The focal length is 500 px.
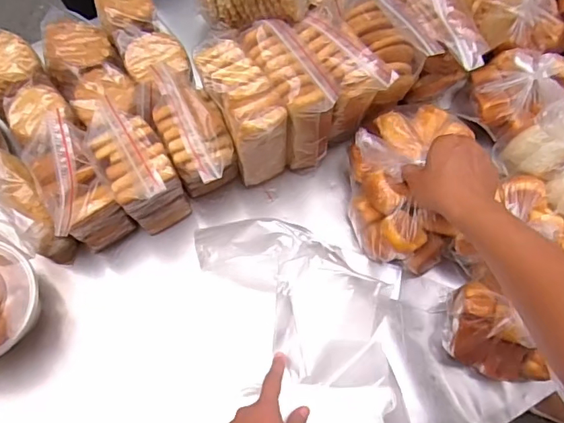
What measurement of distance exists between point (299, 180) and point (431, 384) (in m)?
0.324

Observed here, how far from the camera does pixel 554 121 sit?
58.5 cm

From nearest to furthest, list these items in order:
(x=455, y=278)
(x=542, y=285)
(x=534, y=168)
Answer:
(x=542, y=285), (x=534, y=168), (x=455, y=278)

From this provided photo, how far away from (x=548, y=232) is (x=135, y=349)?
23.14 inches

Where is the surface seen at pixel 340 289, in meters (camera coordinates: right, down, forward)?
(0.073, 0.098, 0.626)

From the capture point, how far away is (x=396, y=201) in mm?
624

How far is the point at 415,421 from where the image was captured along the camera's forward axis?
2.010 ft

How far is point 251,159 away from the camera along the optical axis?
62.6 centimetres

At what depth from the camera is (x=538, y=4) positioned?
28.65 inches

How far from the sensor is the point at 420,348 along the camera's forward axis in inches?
25.27

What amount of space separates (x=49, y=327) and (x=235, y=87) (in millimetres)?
402

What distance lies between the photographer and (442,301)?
65.9 centimetres

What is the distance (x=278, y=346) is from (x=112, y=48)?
44.3 centimetres

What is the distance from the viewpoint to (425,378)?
630 millimetres

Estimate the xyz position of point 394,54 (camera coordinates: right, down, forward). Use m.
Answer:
(0.139, -0.194, 0.620)

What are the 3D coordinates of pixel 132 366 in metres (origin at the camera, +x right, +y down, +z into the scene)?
(-0.223, 0.230, 0.748)

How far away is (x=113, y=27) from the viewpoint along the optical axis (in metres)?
0.652

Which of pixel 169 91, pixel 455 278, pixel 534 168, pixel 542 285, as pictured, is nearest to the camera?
pixel 542 285

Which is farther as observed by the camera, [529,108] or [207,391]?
[207,391]

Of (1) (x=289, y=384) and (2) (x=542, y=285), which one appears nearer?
(2) (x=542, y=285)

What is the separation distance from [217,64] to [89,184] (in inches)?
7.97

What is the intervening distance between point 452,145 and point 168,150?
1.092ft

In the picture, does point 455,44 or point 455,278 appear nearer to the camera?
point 455,44
